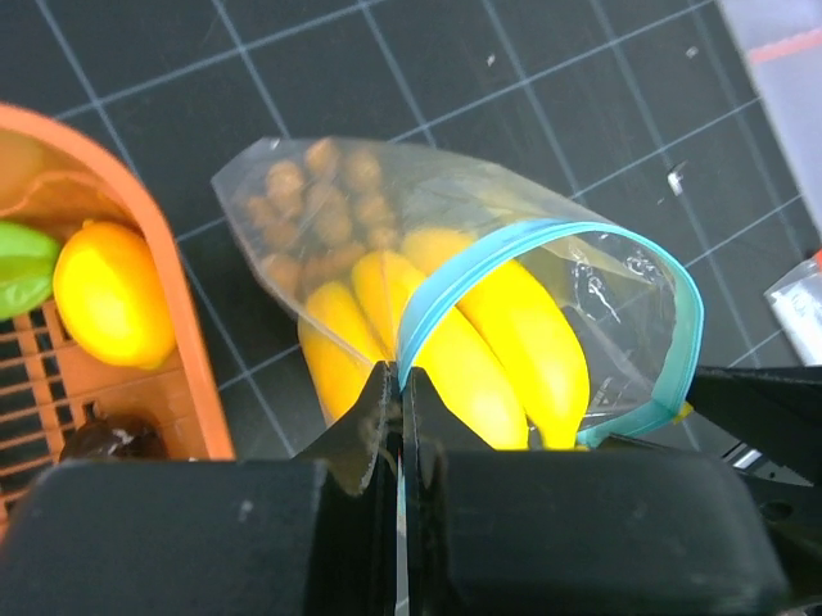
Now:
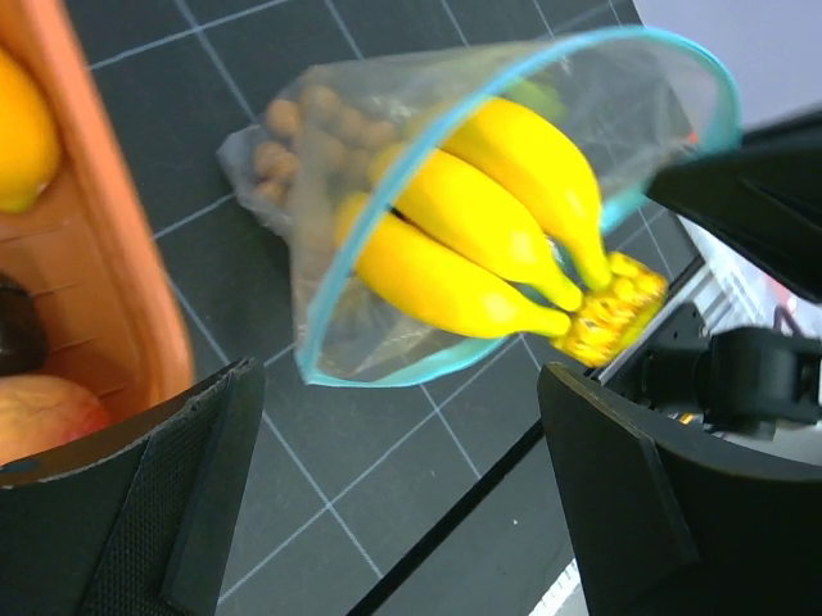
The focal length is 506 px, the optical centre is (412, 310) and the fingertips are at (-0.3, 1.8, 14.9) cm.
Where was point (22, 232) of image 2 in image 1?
[154, 373]
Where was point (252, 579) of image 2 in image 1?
out of view
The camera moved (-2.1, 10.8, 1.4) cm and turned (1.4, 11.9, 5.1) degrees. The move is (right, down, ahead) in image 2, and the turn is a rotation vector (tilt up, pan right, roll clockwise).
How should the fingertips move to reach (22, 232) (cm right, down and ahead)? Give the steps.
In image 1: (154, 373)
Lens distortion: small
Corrected for the turn = (154, 373) rotated by (-1.4, -11.9, -5.1) degrees = (11, 427)
Parallax in y = 427 - 232 = 195 px
Pixels from centre = 427 - 310 = 117 px
Depth = (focal length * move down - pixels from centre * move ahead) / parallax = (506 * 10.8 - 117 * 1.4) / 195 = (5464.8 - 163.8) / 195 = 5301 / 195 = 27.2 cm
Right of the camera ≈ -21.3 cm
Down from the camera ≈ -4.3 cm
Offset = (right, down, depth) - fingertips = (-21.3, -4.3, 27.2) - (-0.3, 1.8, 14.9) = (-21.0, -6.1, 12.3) cm
Between the fingers? no
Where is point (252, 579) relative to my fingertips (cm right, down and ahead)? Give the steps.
In image 1: out of view, so can't triangulate
Estimated depth ≈ 32.8 cm
Right of the camera ≈ -10.5 cm
Down from the camera ≈ 17.6 cm
Offset = (right, down, depth) - fingertips = (-10.5, 17.6, 32.8) - (-0.3, 1.8, 14.9) = (-10.2, 15.8, 17.9) cm
Between the fingers? no
